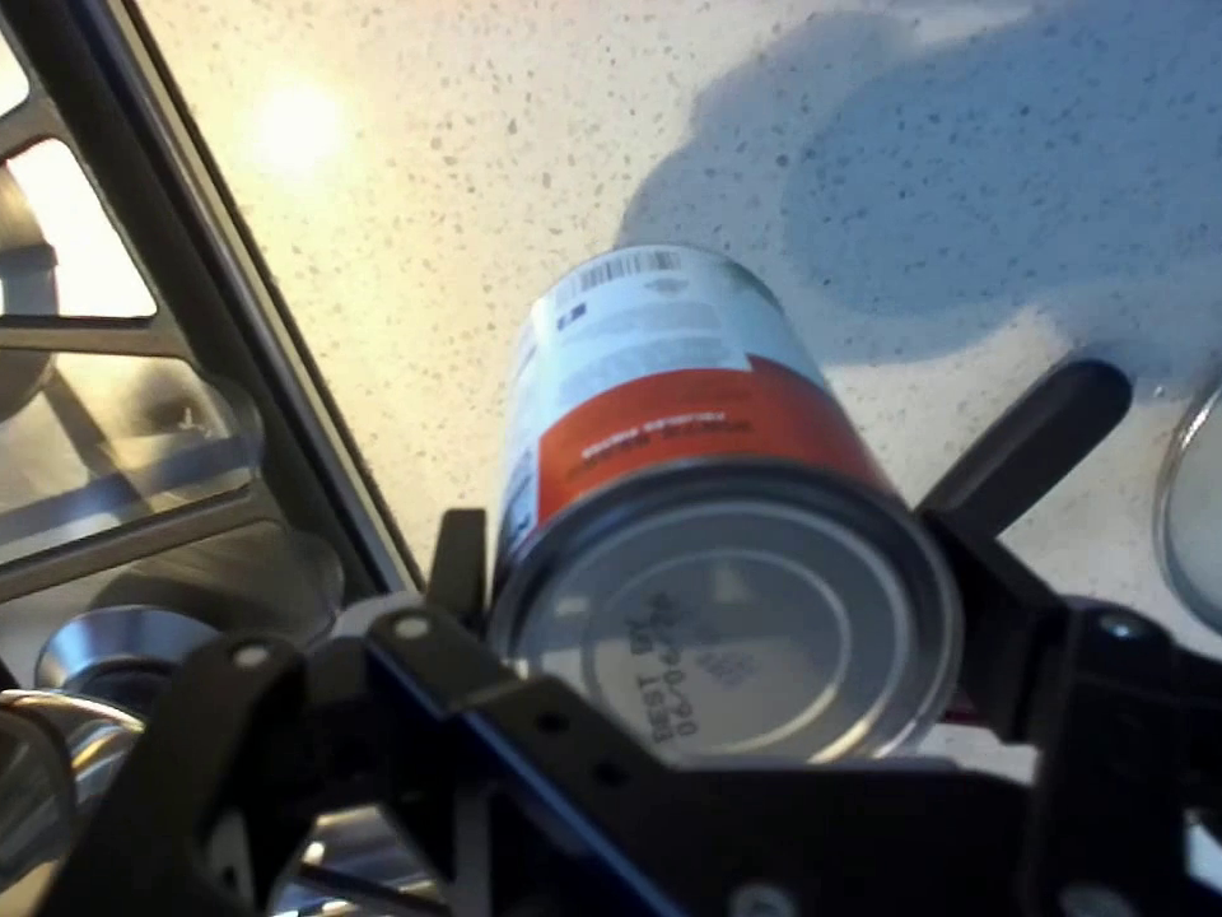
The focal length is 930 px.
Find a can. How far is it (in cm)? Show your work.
Position in the image: (724, 583)
Opposite edges: (504, 487), (921, 527)
Size in the image = √((921 - 504)² + (527 - 487)²) = 419 px
Physical size ≈ 6.5 cm
Depth = focal length × physical size / size in the image = 930 × 6.5 / 419 = 14.4 cm
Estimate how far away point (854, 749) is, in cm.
14.8
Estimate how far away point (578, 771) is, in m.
0.088
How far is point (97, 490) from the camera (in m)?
0.397
